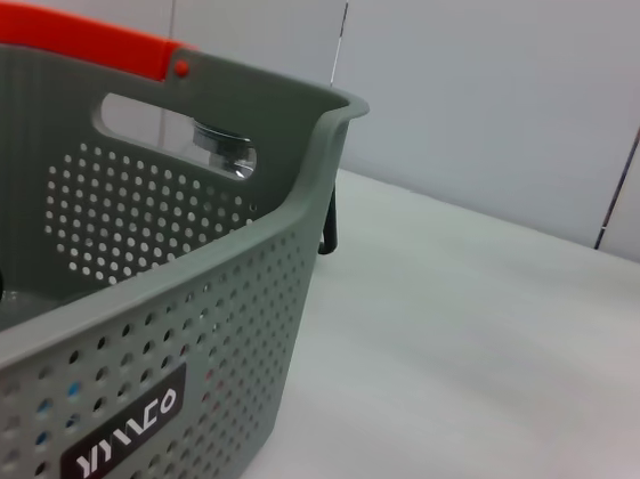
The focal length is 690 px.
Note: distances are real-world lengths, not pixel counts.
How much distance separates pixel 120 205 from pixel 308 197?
0.192 meters

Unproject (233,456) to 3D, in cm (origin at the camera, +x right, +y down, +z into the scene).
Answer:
(-4.0, 10.0, 32.0)

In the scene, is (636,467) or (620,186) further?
(620,186)

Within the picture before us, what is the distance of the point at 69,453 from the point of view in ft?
0.643

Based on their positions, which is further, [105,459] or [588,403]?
[588,403]

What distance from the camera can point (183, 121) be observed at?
63.0 centimetres

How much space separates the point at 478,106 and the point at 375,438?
0.579 meters

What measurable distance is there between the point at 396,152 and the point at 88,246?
0.573 meters

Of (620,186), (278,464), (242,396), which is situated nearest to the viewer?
(242,396)

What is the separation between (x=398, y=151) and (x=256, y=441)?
64.8cm

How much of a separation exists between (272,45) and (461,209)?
1.119ft

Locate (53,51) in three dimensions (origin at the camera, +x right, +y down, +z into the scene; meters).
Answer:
(-0.160, -0.113, 0.421)

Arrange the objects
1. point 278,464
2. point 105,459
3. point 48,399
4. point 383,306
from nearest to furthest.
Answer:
1. point 48,399
2. point 105,459
3. point 278,464
4. point 383,306

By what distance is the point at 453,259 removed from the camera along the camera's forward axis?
72.0cm

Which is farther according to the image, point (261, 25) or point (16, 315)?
point (261, 25)

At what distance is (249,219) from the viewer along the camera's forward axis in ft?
1.304

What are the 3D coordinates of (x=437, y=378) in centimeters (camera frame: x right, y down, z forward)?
(8.3, 9.8, 49.3)

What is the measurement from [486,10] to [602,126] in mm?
196

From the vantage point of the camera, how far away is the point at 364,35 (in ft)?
3.017

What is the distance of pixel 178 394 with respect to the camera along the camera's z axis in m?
0.244

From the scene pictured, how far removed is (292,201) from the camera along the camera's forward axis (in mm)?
283

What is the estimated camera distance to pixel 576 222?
88.0 centimetres

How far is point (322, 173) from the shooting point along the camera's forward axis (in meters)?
0.293
